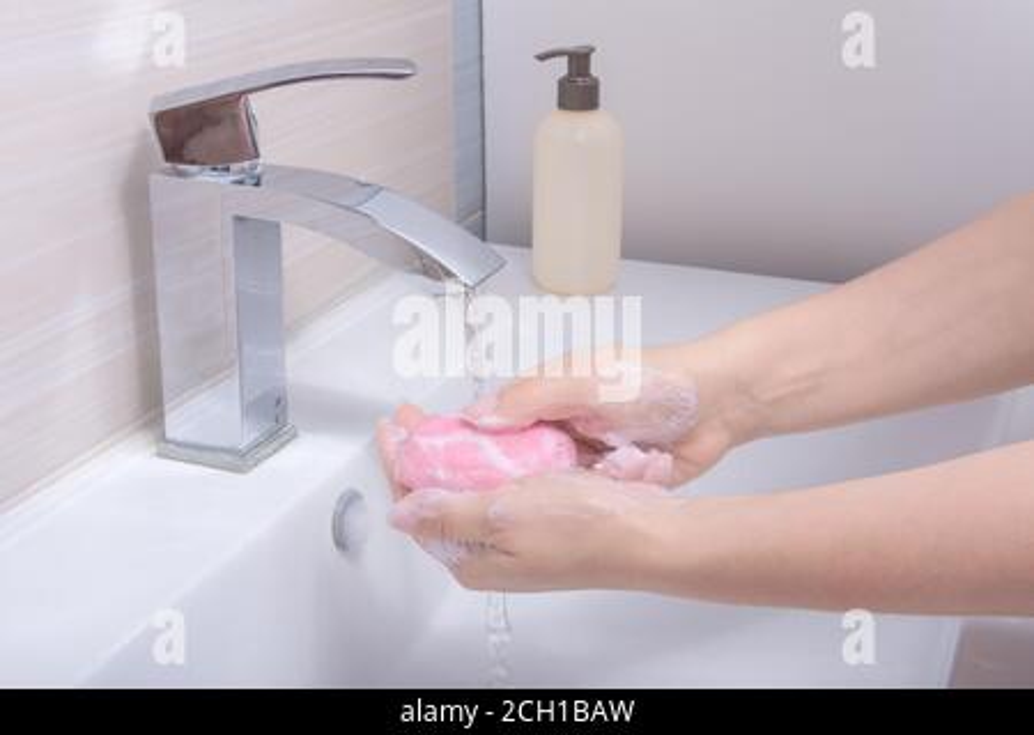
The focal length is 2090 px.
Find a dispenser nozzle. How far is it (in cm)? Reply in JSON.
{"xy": [575, 79], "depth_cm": 131.0}
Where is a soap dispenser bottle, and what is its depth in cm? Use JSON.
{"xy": [577, 187], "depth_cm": 135.5}
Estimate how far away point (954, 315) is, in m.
1.099
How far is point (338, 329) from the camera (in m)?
1.279
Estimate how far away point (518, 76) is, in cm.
144.8
